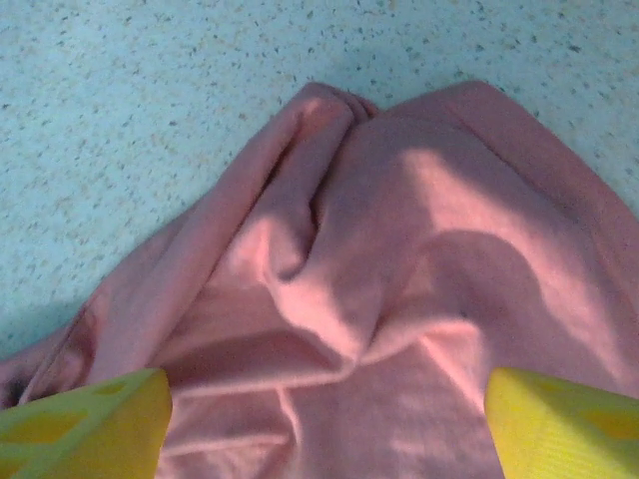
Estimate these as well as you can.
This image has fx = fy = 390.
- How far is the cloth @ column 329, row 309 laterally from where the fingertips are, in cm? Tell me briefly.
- 0.2 cm to the right, more or less.
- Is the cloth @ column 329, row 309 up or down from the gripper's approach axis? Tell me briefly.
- It's down in the gripper's frame.
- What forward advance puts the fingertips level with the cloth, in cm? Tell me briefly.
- 6.8 cm along the approach axis.
